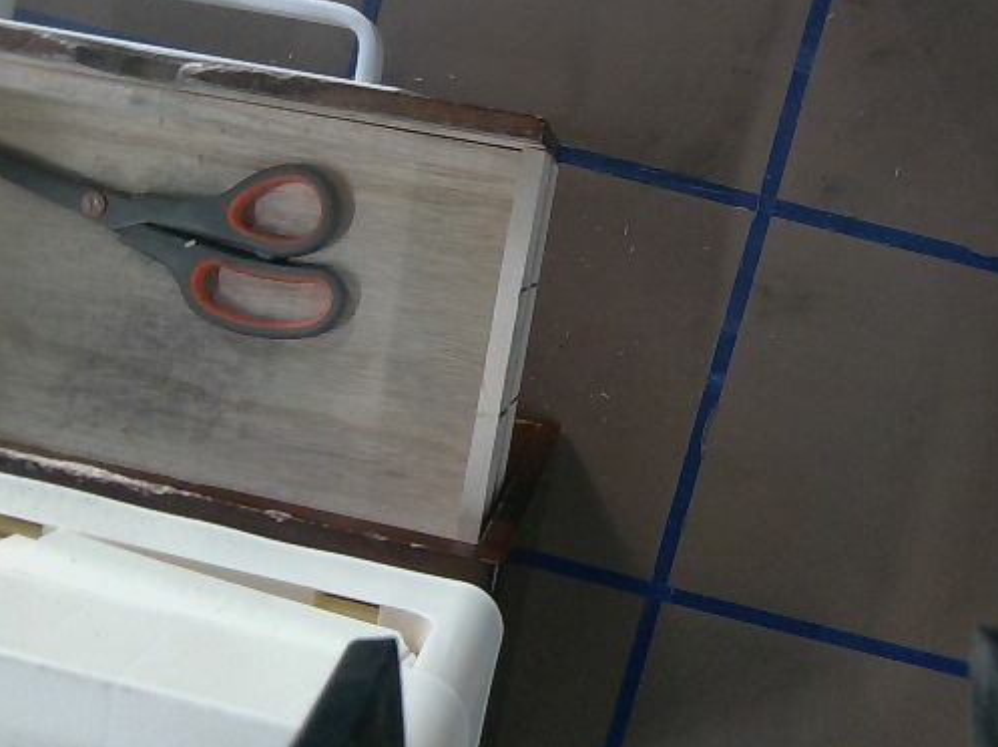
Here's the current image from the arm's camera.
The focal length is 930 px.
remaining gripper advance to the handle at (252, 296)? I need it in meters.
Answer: About 0.265 meters.
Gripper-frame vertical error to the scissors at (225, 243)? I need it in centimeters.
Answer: Up 6.4 centimeters.
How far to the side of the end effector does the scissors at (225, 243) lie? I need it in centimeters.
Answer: Left 18.6 centimeters.
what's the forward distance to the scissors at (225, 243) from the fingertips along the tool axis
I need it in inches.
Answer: About 10.3 inches.
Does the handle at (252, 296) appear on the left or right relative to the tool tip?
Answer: Left.
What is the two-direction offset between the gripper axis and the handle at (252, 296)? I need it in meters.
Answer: Left 0.176 meters, up 0.041 meters.
